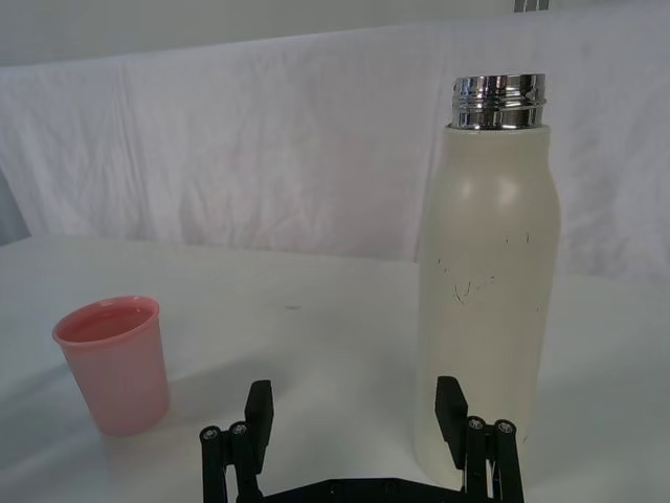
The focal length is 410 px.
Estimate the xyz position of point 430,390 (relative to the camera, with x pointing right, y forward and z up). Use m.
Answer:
(0.054, 0.241, -0.077)

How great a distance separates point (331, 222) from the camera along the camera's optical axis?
65.9 cm

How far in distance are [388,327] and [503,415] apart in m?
0.19

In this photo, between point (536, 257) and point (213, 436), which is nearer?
point (213, 436)

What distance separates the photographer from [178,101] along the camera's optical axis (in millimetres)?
679

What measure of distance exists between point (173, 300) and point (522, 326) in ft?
1.35

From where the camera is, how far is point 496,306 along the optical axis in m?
0.20

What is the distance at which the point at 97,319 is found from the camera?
11.93 inches

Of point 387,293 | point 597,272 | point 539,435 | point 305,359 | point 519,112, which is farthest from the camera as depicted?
point 597,272

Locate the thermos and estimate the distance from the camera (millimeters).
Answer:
[485, 274], 197 millimeters

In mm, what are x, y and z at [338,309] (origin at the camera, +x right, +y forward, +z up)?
(0, 453, -56)

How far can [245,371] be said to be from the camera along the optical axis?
35.7cm

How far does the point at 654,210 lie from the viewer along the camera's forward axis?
20.02 inches

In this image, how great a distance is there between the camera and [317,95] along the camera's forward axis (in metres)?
0.60

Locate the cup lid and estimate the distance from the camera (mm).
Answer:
(500, 103), 185 mm

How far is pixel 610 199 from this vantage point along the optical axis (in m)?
0.52

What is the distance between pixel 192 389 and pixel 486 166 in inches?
11.14

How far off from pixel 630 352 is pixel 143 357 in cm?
39.4

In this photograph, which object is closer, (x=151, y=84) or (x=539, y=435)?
(x=539, y=435)
